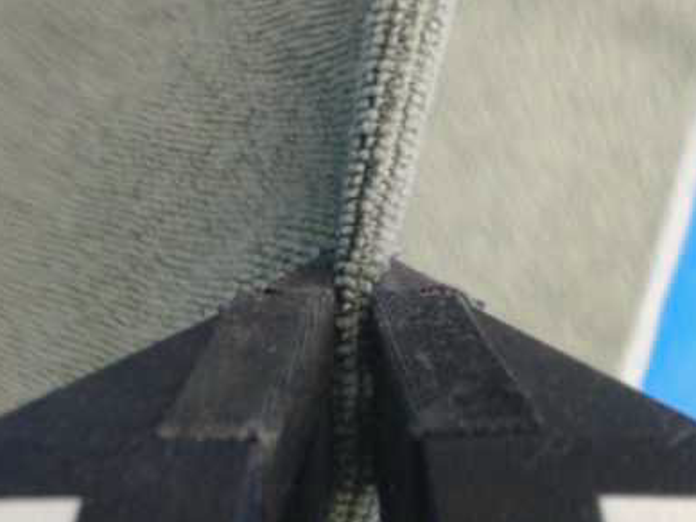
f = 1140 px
From the camera, how far is point (x=537, y=203)? [centimetres] Return JSON.
Answer:
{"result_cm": 26.0}
Find the real distance, not the image one, between point (x=488, y=230) and point (x=643, y=293). [centimetres] Return JSON.
Answer:
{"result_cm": 4.1}
Guess how far point (x=619, y=183) is from the lens. [centimetres] Return JSON.
Answer:
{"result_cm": 26.3}
Depth to point (x=646, y=368), please. [centimetres] Return JSON.
Answer:
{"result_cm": 27.7}
how far between point (x=537, y=203) and point (x=646, y=368)
[centimetres] Return JSON.
Answer:
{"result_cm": 5.2}
